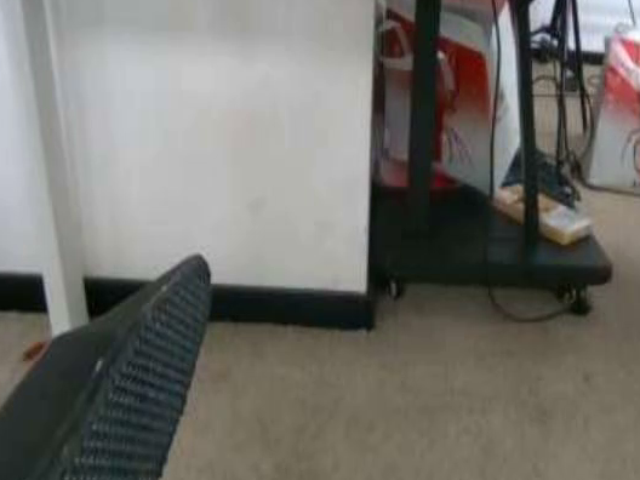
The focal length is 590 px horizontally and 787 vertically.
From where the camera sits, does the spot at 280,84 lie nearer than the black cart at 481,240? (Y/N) Y
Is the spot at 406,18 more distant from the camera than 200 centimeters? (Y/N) N
